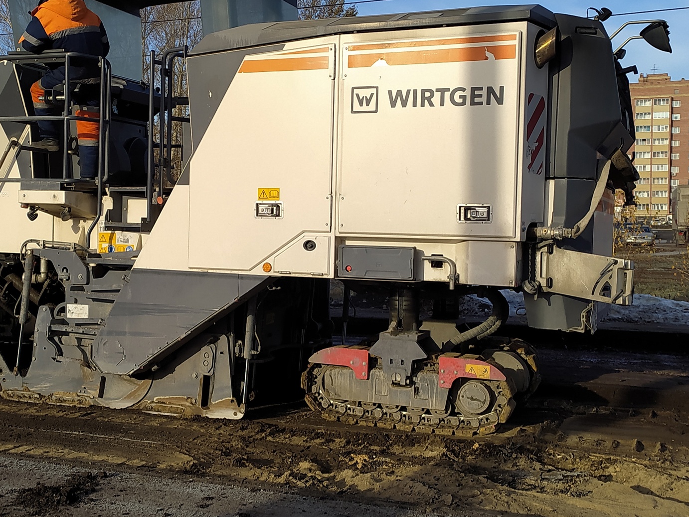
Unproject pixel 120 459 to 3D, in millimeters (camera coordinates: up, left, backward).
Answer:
(-1294, 1441, -5022)

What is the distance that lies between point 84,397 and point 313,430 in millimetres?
1831

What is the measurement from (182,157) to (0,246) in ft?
6.58

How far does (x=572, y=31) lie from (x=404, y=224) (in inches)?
62.8

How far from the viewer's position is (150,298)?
5.61 m

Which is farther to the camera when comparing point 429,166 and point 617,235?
point 617,235

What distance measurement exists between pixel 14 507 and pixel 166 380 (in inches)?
72.9

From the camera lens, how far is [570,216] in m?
5.24

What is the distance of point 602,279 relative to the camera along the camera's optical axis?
5.22 metres

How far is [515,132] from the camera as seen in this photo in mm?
4900

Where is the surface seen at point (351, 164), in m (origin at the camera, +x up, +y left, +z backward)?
(0.60, -0.04, -5.12)

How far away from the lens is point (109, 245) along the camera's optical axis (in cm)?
599

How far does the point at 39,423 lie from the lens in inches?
230

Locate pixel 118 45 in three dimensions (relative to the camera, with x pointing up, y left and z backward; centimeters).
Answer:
(207, 220, -750)

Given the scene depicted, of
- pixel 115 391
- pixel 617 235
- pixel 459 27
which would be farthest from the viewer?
pixel 617 235

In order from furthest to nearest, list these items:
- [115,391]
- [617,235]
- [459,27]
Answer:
[617,235] > [115,391] > [459,27]

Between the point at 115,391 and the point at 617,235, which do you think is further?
the point at 617,235

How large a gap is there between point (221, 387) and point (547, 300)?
7.71ft

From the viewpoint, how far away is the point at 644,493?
4675 mm

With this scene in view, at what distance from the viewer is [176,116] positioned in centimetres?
620

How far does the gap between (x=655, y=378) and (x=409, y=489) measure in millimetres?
4005

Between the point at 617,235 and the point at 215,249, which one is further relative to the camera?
the point at 617,235

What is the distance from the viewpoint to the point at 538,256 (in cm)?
523
